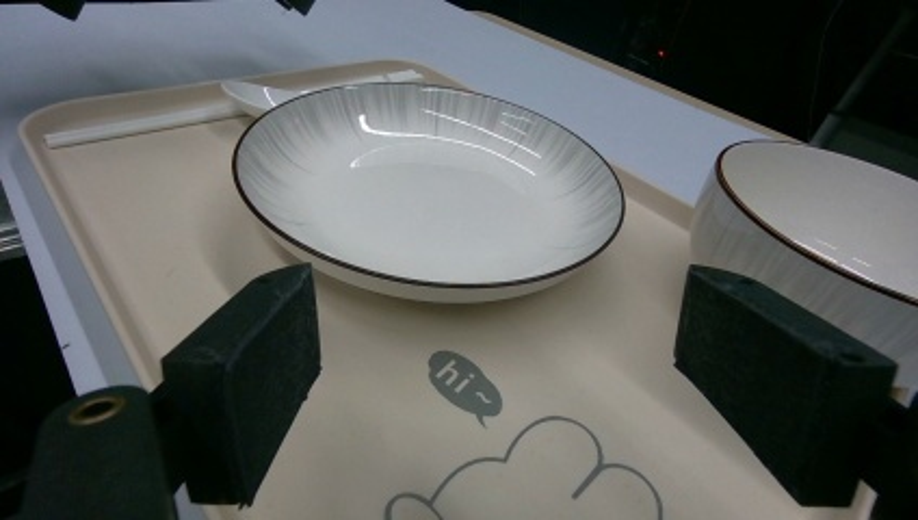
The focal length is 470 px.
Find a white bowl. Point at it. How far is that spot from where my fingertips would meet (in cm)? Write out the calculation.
Where the fingertips would meet: at (495, 287), depth ~ 11.2 cm
White bowl: at (440, 200), depth ~ 26.1 cm
Forward = object depth - fingertip depth = 26.1 - 11.2 = 14.9 cm
Right of the fingertips ~ -1.9 cm
Down from the fingertips ~ -3.9 cm
Distance = sqrt(forward**2 + right**2 + down**2) = sqrt(14.9**2 + (-1.9)**2 + (-3.9)**2) = 15.5 cm
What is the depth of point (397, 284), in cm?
17.2
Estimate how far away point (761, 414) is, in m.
0.080
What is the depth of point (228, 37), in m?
0.425
